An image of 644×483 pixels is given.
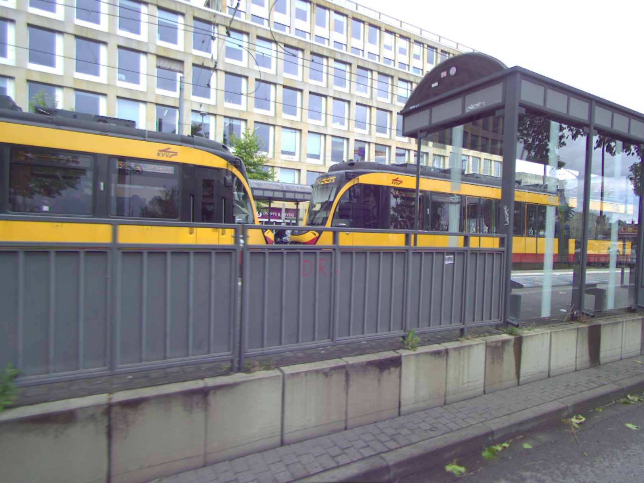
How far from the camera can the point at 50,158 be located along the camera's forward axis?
1062 cm

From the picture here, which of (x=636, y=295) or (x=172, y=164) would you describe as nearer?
(x=636, y=295)

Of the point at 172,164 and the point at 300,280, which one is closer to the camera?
the point at 300,280

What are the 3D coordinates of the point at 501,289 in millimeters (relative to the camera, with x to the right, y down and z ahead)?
(1833, 468, 3937)

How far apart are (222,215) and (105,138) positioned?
3046mm

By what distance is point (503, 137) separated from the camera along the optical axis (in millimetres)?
3900

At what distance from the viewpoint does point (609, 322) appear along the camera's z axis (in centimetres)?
469

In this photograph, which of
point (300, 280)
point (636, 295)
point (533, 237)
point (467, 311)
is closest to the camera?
point (300, 280)

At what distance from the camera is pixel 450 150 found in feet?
15.1

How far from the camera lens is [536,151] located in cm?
695

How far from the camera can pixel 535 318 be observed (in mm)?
4472

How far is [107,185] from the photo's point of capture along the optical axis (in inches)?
364

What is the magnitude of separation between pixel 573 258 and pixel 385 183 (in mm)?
8531

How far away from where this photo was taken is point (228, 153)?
10634mm

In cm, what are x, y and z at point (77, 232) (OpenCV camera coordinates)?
(-528, -20, 896)

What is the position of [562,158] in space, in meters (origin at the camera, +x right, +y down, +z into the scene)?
(4.56, -1.51, 7.26)

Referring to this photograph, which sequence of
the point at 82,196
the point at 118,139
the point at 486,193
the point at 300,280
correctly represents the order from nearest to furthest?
the point at 300,280, the point at 118,139, the point at 82,196, the point at 486,193

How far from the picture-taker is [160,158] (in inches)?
384

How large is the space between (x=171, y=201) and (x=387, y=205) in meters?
6.65

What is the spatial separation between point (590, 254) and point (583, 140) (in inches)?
681

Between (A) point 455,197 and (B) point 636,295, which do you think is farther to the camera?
(B) point 636,295

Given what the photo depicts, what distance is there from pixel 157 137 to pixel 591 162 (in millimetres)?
9615

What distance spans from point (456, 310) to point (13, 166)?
11301 millimetres
